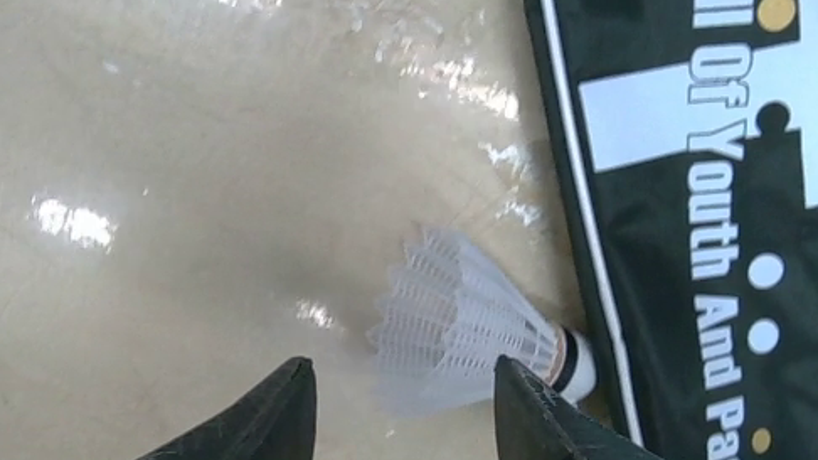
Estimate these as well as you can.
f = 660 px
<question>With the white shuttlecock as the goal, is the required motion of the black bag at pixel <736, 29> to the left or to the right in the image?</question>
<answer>left</answer>
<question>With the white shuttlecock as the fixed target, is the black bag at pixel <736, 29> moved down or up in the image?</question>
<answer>down</answer>
